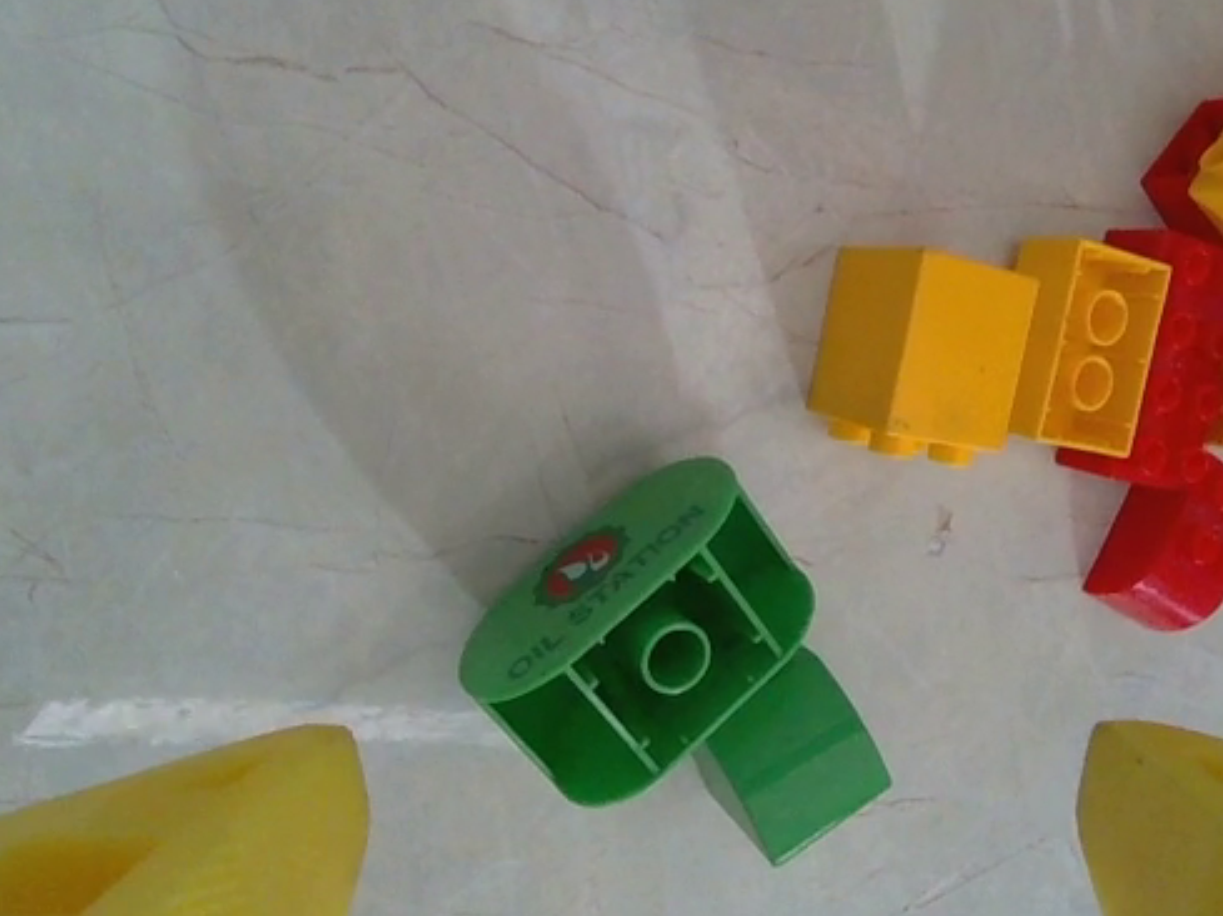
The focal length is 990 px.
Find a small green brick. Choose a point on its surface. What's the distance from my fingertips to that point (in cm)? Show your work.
Where the fingertips would meet: at (721, 775), depth ≈ 9.3 cm
Small green brick: at (789, 764), depth ≈ 20.6 cm
Forward = object depth − fingertip depth = 20.6 − 9.3 = 11.3 cm
Right of the fingertips ≈ 1.5 cm
Down from the fingertips ≈ 4.1 cm
Total distance = √(forward² + right² + down²) = √(11.3² + 1.5² + 4.1²) = 12.1 cm
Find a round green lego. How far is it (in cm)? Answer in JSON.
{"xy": [641, 639], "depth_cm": 17.1}
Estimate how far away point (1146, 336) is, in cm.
23.6
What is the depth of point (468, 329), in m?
0.190
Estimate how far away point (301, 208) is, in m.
0.174
